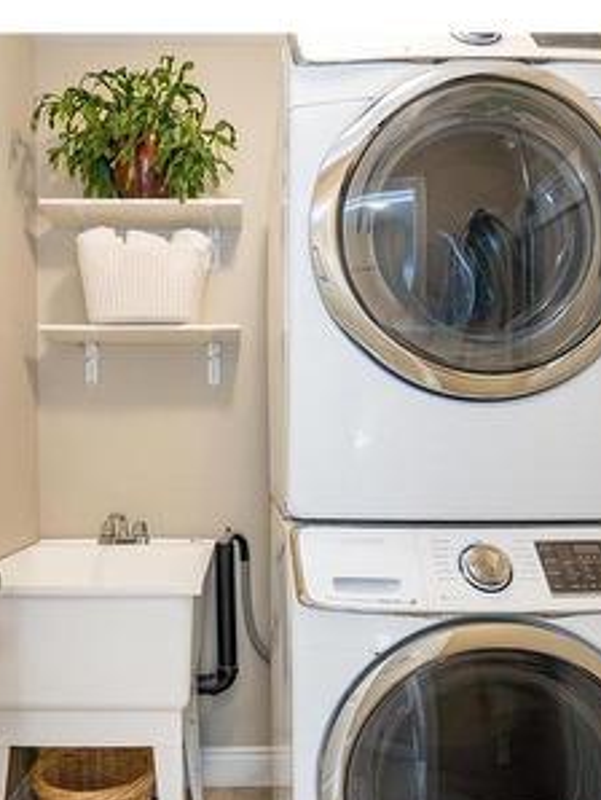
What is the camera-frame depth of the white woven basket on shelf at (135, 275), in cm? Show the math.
Edge pixels: (77, 267), (211, 267)
Actual size across the line of sight ~ 36.3 cm
Apparent size = 211 - 77 = 134 px
Focal length ~ 690 px
Distance from the camera = focal length * actual size / apparent size = 690 * 36.3 / 134 = 186.9 cm
